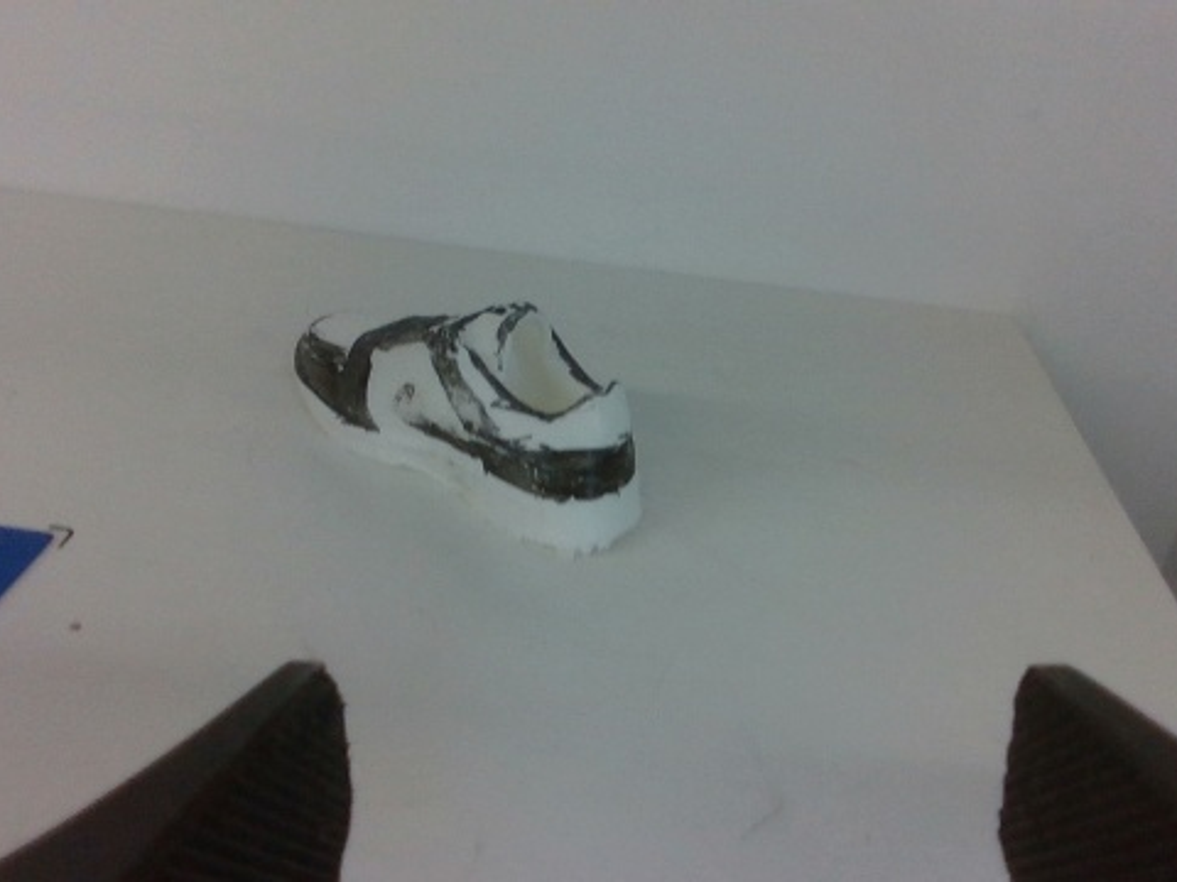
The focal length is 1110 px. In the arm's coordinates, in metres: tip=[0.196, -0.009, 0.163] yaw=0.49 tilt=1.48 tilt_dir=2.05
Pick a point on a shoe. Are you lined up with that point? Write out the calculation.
Shoe: at (474, 420)
Going straight down, the gripper lands: below the picture
Offset right in the picture: about -0.054 m
Offset up in the picture: about 0.258 m
Picture right, in the arm's axes = (cos(yaw), sin(yaw)) = (cos(0.49), sin(0.49)) = (0.882, 0.471)
Picture up, in the arm's axes = (-sin(yaw), cos(yaw)) = (-0.471, 0.882)
Move = offset right * picture right + offset up * picture up = -0.054 * (0.882, 0.471) + 0.258 * (-0.471, 0.882) = (-0.169, 0.202) m
Target = tip + move = (0.196, -0.009) + (-0.169, 0.202) = (0.027, 0.193) m
Distance to move = sqrt((-0.169)^2 + 0.202^2) = 0.263 m
Lined up (within 0.02 m)? 0.263 >= 0.02, so no
